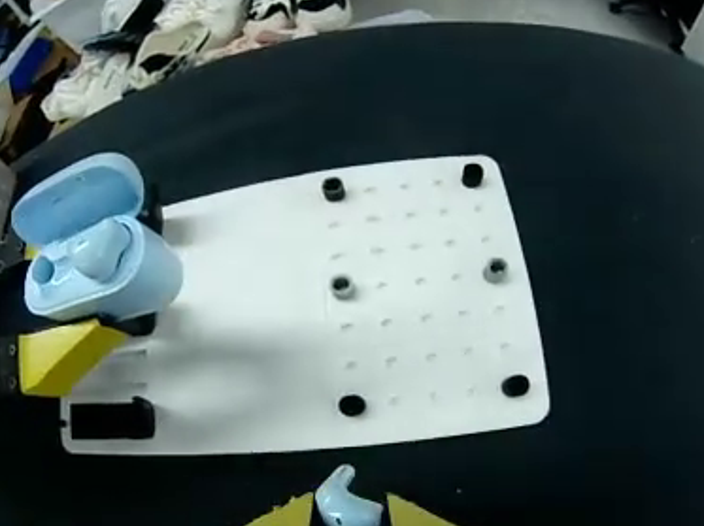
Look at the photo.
- how far is point column 133, row 193 from point column 253, row 445 in real life
a) 9 centimetres
b) 5 centimetres
c) 14 centimetres
d) 23 centimetres
- c) 14 centimetres
- how far is point column 459, row 257 from point column 586, row 312 in real life
a) 17 centimetres
b) 34 centimetres
c) 8 centimetres
d) 70 centimetres
- c) 8 centimetres
- how far is point column 189, row 355 from point column 640, row 483 in real life
a) 6 centimetres
b) 3 centimetres
c) 12 centimetres
d) 27 centimetres
- d) 27 centimetres
- Find the depth of point column 586, row 312.
a) 30 centimetres
b) 45 centimetres
c) 20 centimetres
- c) 20 centimetres
